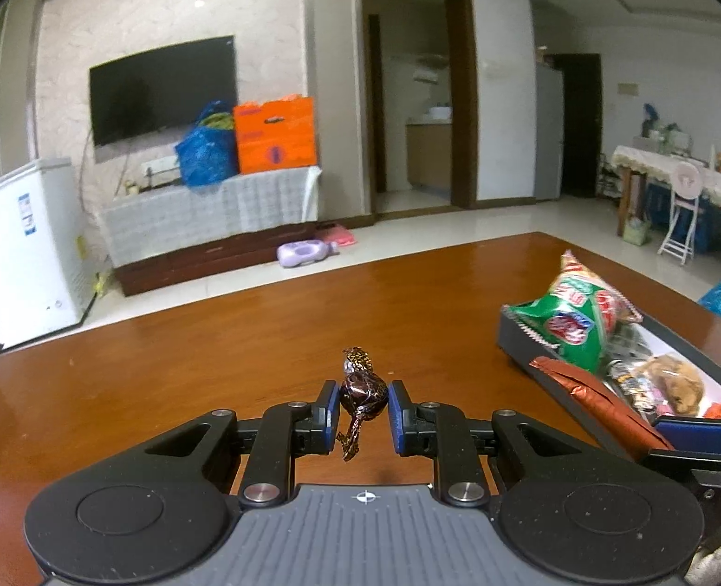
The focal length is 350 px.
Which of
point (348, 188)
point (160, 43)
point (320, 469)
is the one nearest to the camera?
point (320, 469)

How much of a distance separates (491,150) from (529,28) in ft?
4.816

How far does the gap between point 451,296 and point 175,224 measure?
1.631 meters

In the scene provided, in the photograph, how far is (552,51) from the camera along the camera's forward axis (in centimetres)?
347.9

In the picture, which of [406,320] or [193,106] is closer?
[406,320]

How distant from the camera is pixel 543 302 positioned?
0.289 m

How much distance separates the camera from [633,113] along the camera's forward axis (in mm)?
2881

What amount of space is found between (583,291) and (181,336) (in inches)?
17.52

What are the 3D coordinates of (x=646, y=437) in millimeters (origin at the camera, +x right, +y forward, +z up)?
(119, 98, -58)

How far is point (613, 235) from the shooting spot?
2.295 m

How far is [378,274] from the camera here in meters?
0.521

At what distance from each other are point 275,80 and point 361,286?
2.016 metres

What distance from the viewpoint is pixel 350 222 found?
95.80 inches

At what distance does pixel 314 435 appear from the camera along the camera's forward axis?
3.85 inches

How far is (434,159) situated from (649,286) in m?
3.206

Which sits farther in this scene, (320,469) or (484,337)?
(484,337)

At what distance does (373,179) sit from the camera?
2396mm

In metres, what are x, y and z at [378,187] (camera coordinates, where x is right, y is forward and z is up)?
(0.192, 3.728, 1.169)

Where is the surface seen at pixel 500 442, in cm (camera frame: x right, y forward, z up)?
(4.0, 8.6, -4.2)

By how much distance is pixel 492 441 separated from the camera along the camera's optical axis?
0.303 feet

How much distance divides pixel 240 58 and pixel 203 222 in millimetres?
1107

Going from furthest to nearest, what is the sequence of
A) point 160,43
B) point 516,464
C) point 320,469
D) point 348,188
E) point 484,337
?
point 348,188 → point 160,43 → point 484,337 → point 320,469 → point 516,464

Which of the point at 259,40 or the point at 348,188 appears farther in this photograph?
the point at 348,188
